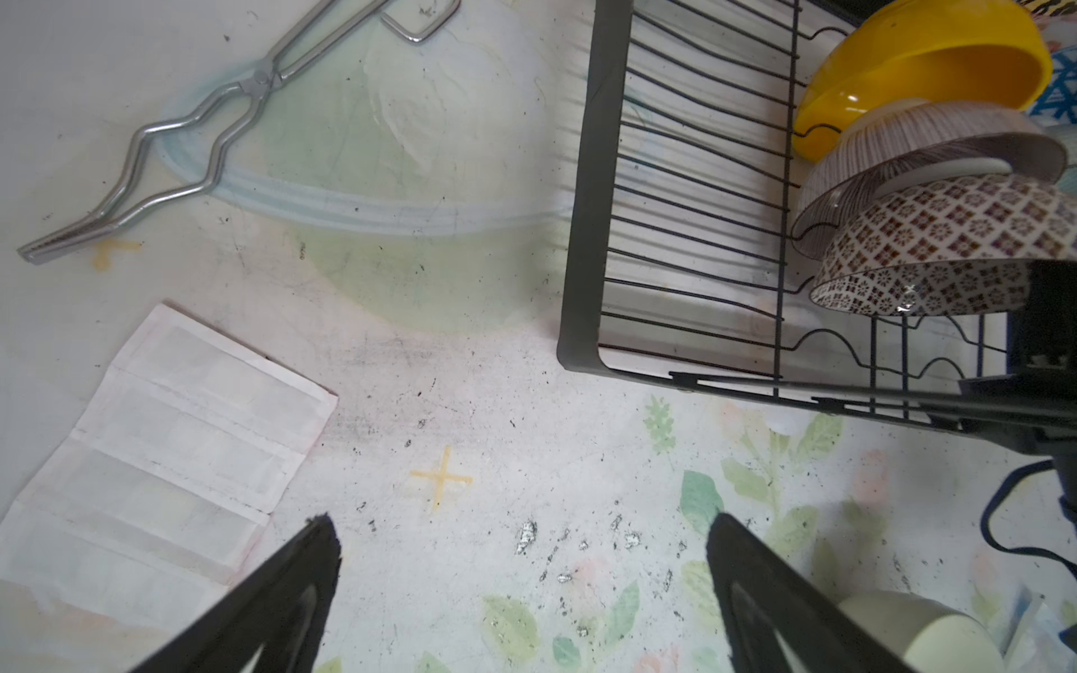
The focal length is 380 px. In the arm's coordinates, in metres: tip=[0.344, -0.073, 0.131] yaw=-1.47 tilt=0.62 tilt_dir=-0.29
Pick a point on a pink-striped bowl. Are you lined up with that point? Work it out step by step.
Pink-striped bowl: at (910, 152)
Spot straight below the gripper: (464, 446)
Error right in the picture ≈ 0.214 m
Error up in the picture ≈ 0.143 m
Picture right, in the arm's axes = (cos(yaw), sin(yaw)) = (cos(-1.47), sin(-1.47)) = (0.101, -0.995)
Picture up, in the arm's axes = (-sin(yaw), cos(yaw)) = (0.995, 0.101)
Move = error right × picture right + error up × picture up = 0.214 × (0.101, -0.995) + 0.143 × (0.995, 0.101) = (0.164, -0.198) m
Goal = tip + move = (0.344, -0.073) + (0.164, -0.198) = (0.508, -0.271) m
Distance to move = √(0.164² + (-0.198)²) = 0.257 m
Lined up (within 0.02 m)? 0.257 ≥ 0.02, so no
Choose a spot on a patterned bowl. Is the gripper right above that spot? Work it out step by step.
Patterned bowl: at (932, 250)
Spot straight below the gripper: (464, 446)
Error right in the picture ≈ 0.211 m
Error up in the picture ≈ 0.093 m
Picture right, in the arm's axes = (cos(yaw), sin(yaw)) = (cos(-1.47), sin(-1.47)) = (0.101, -0.995)
Picture up, in the arm's axes = (-sin(yaw), cos(yaw)) = (0.995, 0.101)
Move = error right × picture right + error up × picture up = 0.211 × (0.101, -0.995) + 0.093 × (0.995, 0.101) = (0.114, -0.201) m
Goal = tip + move = (0.344, -0.073) + (0.114, -0.201) = (0.458, -0.274) m
Distance to move = √(0.114² + (-0.201)²) = 0.231 m
Lined up (within 0.02 m)? 0.231 ≥ 0.02, so no
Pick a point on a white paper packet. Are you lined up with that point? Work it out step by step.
White paper packet: at (158, 455)
Spot straight below the gripper: (464, 446)
Error right in the picture ≈ -0.137 m
Error up in the picture ≈ 0.004 m
Picture right, in the arm's axes = (cos(yaw), sin(yaw)) = (cos(-1.47), sin(-1.47)) = (0.101, -0.995)
Picture up, in the arm's axes = (-sin(yaw), cos(yaw)) = (0.995, 0.101)
Move = error right × picture right + error up × picture up = -0.137 × (0.101, -0.995) + 0.004 × (0.995, 0.101) = (-0.010, 0.137) m
Goal = tip + move = (0.344, -0.073) + (-0.010, 0.137) = (0.334, 0.064) m
Distance to move = √((-0.010)² + 0.137²) = 0.137 m
Lined up (within 0.02 m)? 0.137 ≥ 0.02, so no
